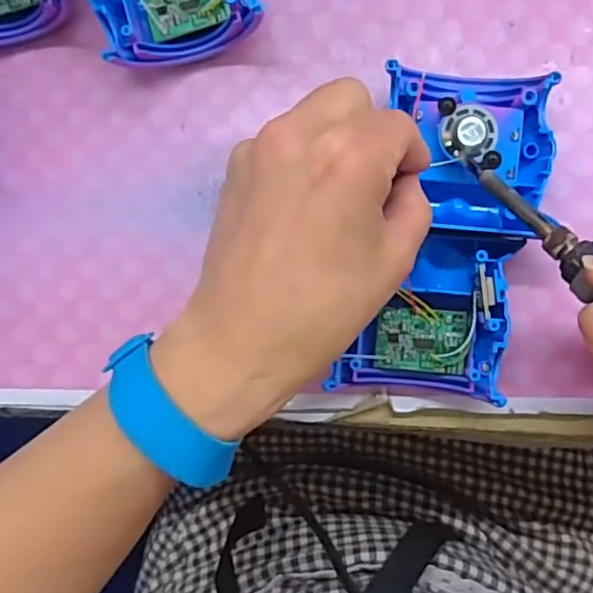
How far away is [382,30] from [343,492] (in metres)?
0.317

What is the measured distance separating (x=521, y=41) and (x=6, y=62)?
287mm

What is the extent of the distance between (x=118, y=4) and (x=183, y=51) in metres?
0.038

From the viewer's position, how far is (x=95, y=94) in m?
0.350

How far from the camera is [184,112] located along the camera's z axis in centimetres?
34.2

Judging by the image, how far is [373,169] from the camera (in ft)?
0.652

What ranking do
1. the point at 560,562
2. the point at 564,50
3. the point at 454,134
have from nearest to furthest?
the point at 454,134 → the point at 564,50 → the point at 560,562

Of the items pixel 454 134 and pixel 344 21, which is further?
pixel 344 21

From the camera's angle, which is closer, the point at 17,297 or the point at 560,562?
the point at 17,297

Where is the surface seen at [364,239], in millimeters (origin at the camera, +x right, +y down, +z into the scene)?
(23, -19, 205)

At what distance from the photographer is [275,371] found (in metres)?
0.209

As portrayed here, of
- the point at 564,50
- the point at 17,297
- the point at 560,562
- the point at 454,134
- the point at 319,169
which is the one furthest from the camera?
the point at 560,562

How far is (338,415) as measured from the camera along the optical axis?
31.6 cm

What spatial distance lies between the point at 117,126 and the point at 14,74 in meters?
0.071

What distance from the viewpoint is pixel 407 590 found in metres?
0.369

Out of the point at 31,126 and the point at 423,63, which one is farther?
the point at 31,126

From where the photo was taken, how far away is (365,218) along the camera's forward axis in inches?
8.00

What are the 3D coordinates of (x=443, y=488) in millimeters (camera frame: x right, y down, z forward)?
(114, 147, 467)

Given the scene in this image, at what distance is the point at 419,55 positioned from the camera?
31.8cm

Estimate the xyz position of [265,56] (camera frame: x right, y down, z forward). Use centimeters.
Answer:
(-1.6, -13.2, 33.7)

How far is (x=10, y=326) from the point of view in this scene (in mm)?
349

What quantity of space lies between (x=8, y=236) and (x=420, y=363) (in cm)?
23.1

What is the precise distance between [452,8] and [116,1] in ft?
0.573
